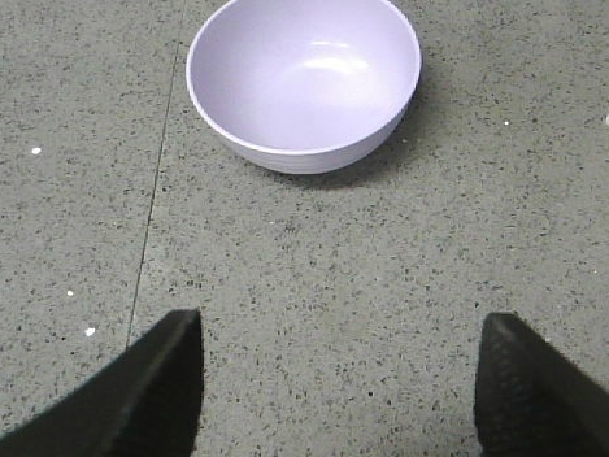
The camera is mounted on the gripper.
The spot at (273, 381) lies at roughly 13 in from the camera.
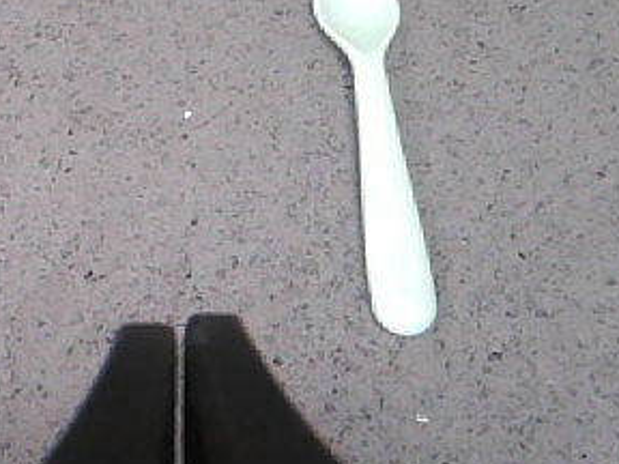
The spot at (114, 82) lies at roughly 15 in from the camera.
